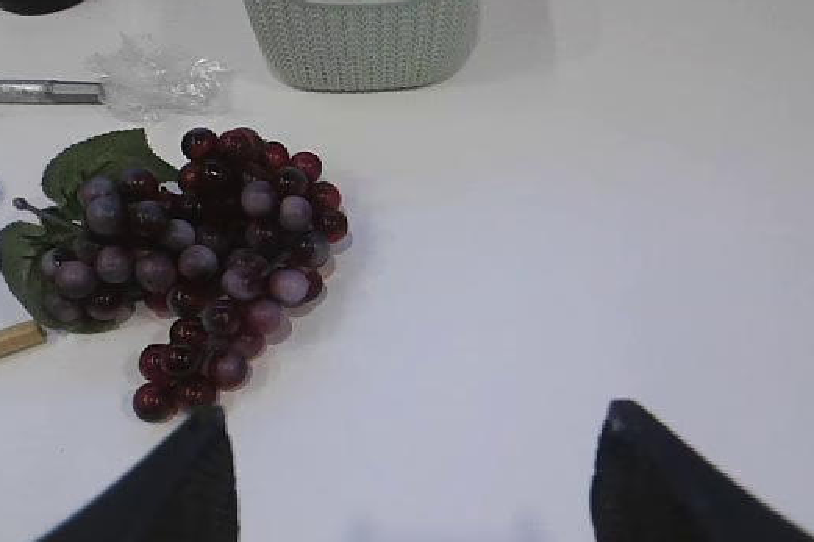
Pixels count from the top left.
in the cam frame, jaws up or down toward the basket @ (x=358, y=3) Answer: Up
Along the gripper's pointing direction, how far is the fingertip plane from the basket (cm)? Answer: 36.6cm
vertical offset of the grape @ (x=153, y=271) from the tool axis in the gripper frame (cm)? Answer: 8.2cm down
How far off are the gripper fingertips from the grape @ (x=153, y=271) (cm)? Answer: 27.8cm
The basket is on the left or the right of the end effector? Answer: Left
